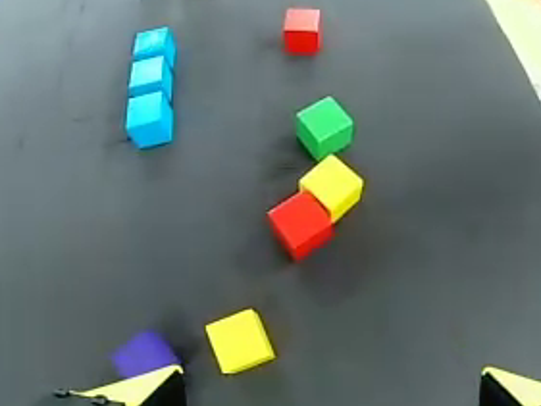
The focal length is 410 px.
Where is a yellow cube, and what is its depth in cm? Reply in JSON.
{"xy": [237, 337], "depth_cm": 22.8}
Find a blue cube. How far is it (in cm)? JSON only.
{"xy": [151, 116], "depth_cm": 27.9}
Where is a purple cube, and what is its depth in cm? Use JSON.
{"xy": [147, 353], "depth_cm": 22.0}
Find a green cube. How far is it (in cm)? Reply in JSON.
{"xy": [322, 126], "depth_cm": 27.9}
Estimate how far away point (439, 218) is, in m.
0.288
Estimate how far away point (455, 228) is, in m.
0.286
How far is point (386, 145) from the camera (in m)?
0.309
